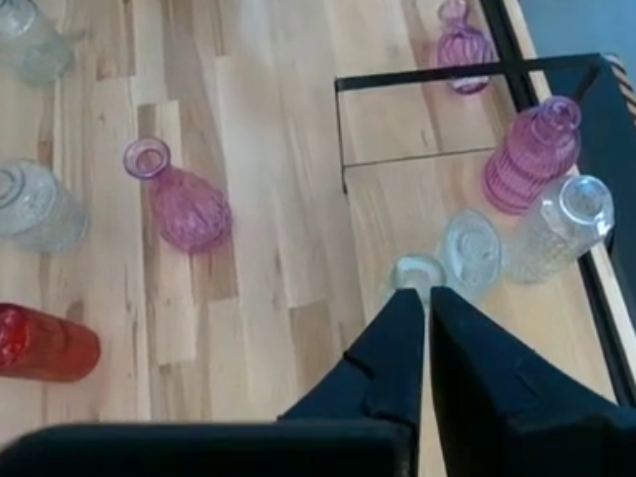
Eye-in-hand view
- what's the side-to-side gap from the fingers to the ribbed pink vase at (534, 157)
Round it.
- 11 cm right
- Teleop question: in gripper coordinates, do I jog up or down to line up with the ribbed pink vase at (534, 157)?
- down
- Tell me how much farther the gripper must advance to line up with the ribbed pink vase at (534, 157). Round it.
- 31 cm
